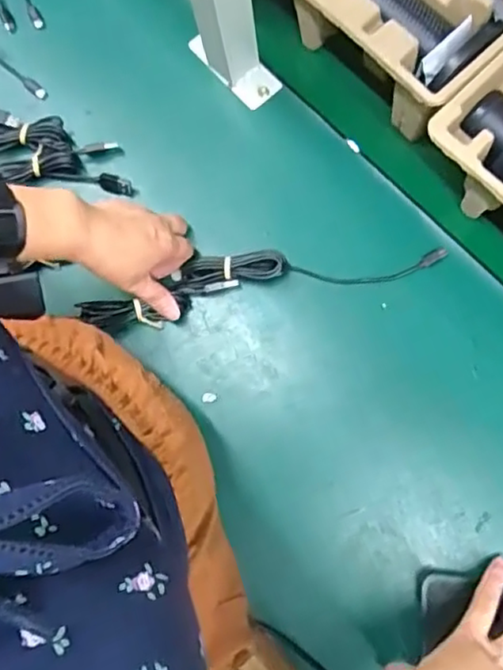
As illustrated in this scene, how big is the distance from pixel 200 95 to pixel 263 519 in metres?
0.402

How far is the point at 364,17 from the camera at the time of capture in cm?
48.0

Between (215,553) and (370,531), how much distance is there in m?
0.161

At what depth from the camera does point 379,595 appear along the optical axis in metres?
0.522

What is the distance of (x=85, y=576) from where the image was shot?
19.4 cm

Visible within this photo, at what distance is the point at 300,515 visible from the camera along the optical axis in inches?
21.44

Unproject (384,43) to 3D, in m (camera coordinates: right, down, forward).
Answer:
(0.106, -0.233, 0.470)

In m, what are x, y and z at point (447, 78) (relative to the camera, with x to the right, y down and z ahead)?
(0.157, -0.204, 0.471)

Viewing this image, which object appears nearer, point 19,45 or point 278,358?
point 278,358

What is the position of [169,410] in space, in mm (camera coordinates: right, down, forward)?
(-52, 47, 404)

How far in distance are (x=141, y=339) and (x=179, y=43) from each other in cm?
29.7

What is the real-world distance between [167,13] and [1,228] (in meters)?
0.331

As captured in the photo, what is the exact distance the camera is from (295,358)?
21.91 inches

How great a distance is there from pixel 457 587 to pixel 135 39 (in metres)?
0.584

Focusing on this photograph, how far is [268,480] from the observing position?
21.68 inches

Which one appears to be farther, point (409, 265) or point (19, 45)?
point (19, 45)

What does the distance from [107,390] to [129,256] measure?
0.463ft

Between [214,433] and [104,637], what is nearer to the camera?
[104,637]

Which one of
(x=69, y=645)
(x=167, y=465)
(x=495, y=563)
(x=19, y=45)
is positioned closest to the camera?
(x=69, y=645)

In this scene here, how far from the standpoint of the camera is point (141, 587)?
0.674 feet

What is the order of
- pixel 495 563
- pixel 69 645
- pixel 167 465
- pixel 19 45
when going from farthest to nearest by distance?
pixel 19 45
pixel 495 563
pixel 167 465
pixel 69 645

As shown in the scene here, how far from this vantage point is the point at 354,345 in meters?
0.552

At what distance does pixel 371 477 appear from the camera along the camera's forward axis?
54.1 cm
